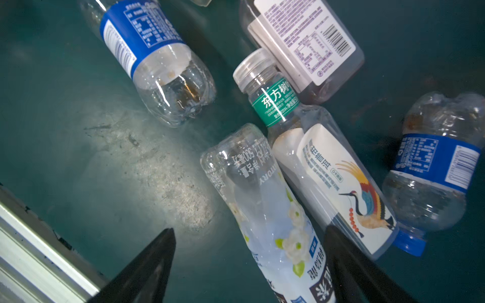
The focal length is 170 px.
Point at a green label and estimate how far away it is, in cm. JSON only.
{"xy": [278, 101], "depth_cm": 14.8}
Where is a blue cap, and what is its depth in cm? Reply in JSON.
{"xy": [408, 242], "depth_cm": 17.2}
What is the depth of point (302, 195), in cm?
15.9
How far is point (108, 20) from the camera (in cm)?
12.4
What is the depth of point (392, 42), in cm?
20.6
